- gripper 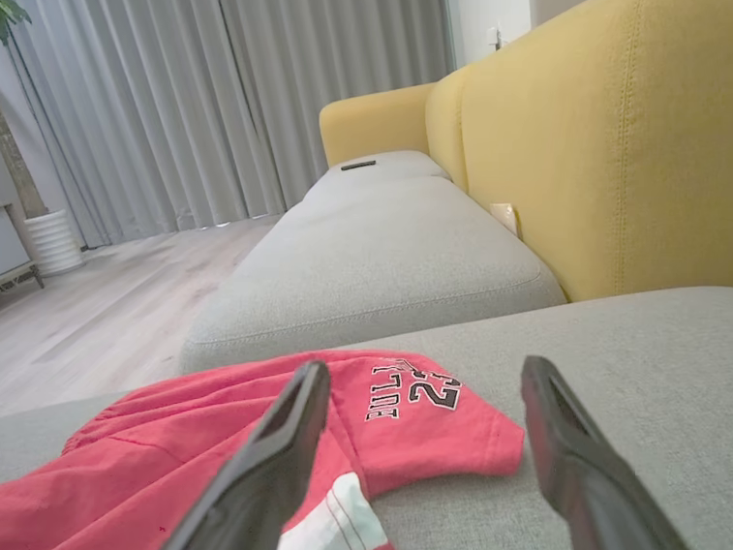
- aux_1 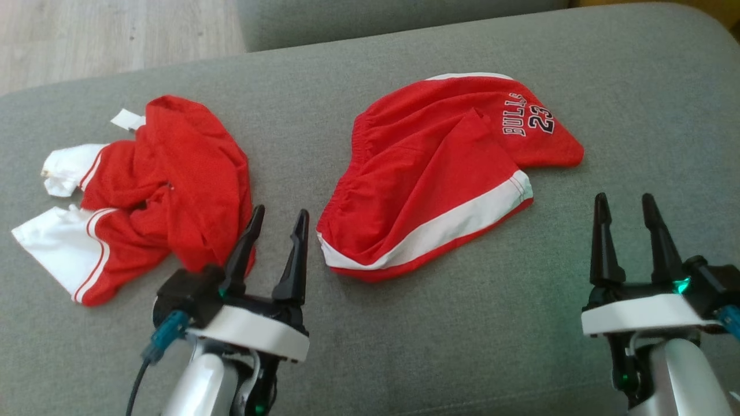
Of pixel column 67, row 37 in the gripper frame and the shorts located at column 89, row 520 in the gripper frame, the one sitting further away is pixel column 67, row 37 in the gripper frame.
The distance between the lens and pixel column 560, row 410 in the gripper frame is 8 cm.
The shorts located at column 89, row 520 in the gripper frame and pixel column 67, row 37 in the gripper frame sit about 421 cm from each other.
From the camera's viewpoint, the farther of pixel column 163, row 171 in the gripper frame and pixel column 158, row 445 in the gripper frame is pixel column 163, row 171 in the gripper frame.
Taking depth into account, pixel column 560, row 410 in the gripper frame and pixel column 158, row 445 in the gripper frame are 24 cm apart.
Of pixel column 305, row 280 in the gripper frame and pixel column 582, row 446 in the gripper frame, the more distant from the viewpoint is pixel column 305, row 280 in the gripper frame.
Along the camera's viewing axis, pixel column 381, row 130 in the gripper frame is 283 cm out.
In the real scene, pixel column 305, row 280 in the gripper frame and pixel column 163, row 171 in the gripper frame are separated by 348 cm, point to point.
